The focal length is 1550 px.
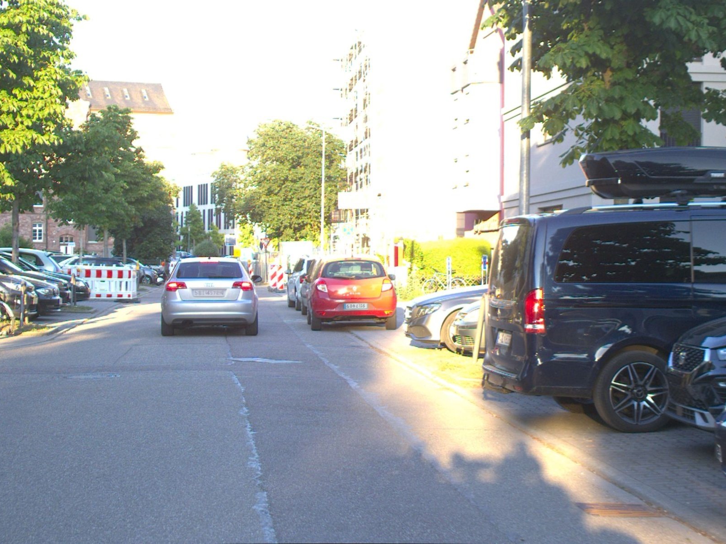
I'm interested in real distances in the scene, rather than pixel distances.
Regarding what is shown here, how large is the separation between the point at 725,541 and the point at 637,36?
1060cm

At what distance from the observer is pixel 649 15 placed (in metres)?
18.0

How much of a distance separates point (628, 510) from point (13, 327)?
20.3 m

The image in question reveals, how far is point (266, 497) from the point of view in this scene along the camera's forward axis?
9790 mm

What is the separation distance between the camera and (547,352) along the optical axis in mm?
12958

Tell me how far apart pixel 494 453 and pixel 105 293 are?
97.5ft

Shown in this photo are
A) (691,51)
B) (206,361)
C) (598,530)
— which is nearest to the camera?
(598,530)

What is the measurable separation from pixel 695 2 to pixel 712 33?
0.66 meters

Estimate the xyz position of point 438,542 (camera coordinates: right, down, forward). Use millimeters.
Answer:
(407, 1460, 8446)

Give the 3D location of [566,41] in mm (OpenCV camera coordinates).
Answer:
(2704, -3061, 20758)

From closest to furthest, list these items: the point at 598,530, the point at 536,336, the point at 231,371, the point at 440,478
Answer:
the point at 598,530 < the point at 440,478 < the point at 536,336 < the point at 231,371

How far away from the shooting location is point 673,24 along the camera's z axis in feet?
56.9

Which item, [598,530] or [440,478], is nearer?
[598,530]

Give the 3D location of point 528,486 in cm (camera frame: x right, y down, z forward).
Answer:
(114, 148, 1077)

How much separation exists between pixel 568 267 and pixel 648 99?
246 inches

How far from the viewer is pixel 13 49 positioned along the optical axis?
87.6 feet

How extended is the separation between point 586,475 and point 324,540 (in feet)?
11.9

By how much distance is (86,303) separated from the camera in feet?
126

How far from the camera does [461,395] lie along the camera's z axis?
17749 millimetres

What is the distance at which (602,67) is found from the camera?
1809 centimetres

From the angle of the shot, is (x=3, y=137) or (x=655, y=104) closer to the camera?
(x=655, y=104)

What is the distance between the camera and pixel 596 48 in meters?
18.1

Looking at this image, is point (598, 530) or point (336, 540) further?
point (598, 530)
